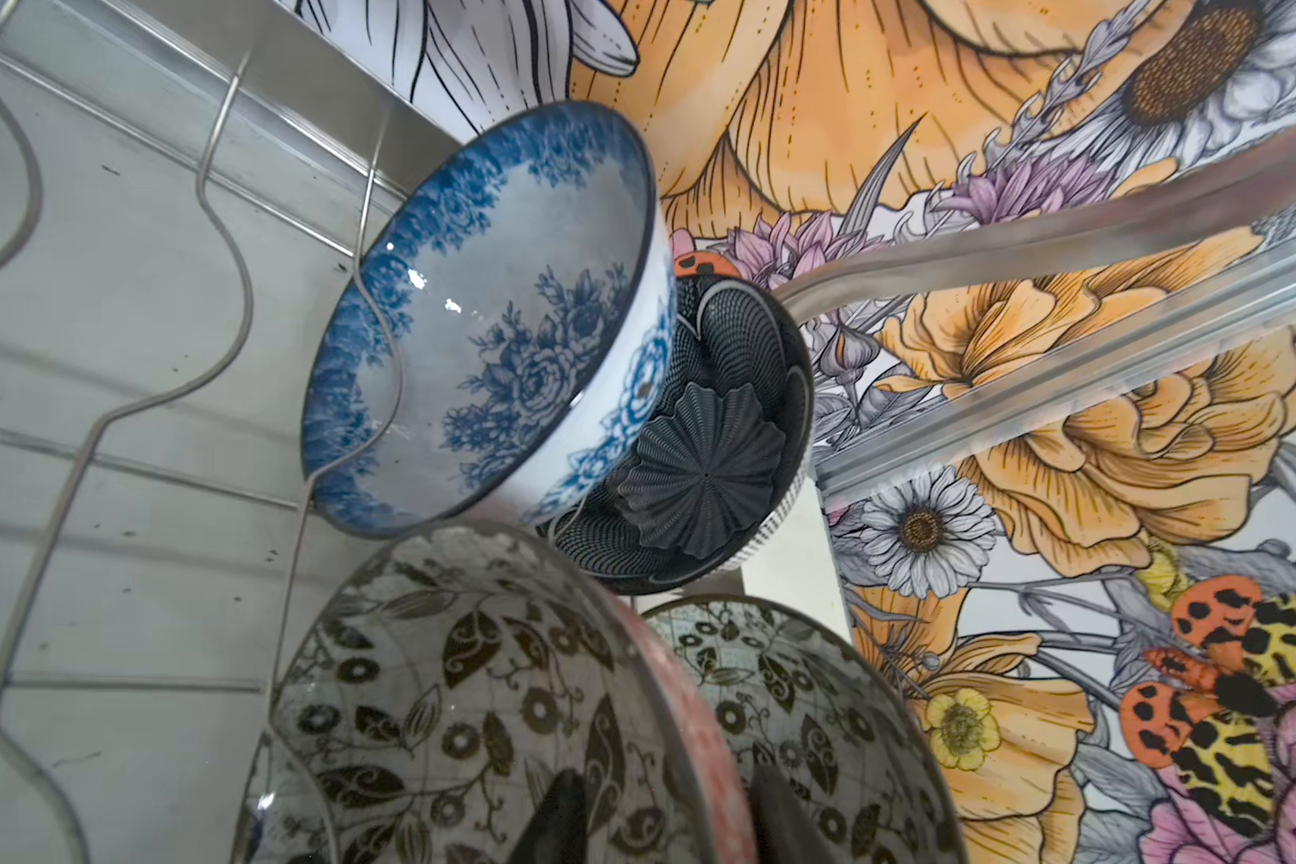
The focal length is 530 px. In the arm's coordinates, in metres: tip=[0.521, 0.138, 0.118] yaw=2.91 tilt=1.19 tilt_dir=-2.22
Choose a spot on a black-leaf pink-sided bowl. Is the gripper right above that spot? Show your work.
Black-leaf pink-sided bowl: pixel (457, 732)
Spot straight below the gripper: (483, 811)
Error right in the picture ≈ -0.010 m
Error up in the picture ≈ 0.016 m
Picture right, in the arm's axes = (cos(yaw), sin(yaw)) = (cos(2.91), sin(2.91)) = (-0.973, 0.230)
Picture up, in the arm's axes = (-sin(yaw), cos(yaw)) = (-0.230, -0.973)
Move = error right * picture right + error up * picture up = -0.010 * (-0.973, 0.230) + 0.016 * (-0.230, -0.973) = (0.006, -0.018) m
Target = tip + move = (0.521, 0.138) + (0.006, -0.018) = (0.527, 0.120) m
Distance to move = sqrt(0.006^2 + (-0.018)^2) = 0.019 m
Lined up (within 0.02 m)? 0.019 < 0.02, so yes
